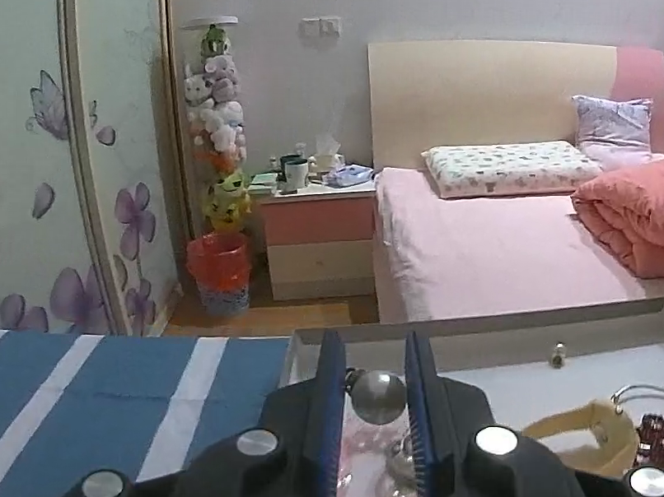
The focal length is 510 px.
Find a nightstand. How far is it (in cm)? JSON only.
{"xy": [315, 229], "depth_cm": 199.1}
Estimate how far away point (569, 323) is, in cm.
39.0
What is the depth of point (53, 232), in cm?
117.9
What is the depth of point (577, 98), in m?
2.118
